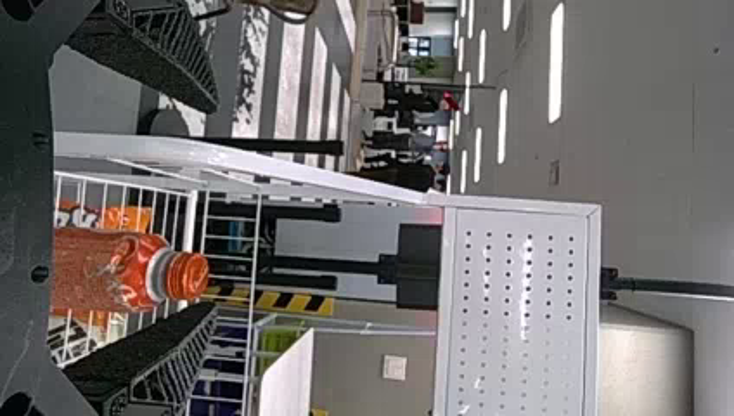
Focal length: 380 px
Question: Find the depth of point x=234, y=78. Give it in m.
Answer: 2.540 metres.

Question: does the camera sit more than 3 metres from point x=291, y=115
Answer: Yes

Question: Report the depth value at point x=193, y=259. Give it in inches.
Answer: About 11.6 inches from the camera.

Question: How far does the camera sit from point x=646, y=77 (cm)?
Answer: Approximately 265.5 centimetres.

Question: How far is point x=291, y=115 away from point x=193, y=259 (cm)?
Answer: It's about 358.6 centimetres.

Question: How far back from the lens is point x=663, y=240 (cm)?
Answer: The camera is 228.4 centimetres from point x=663, y=240.

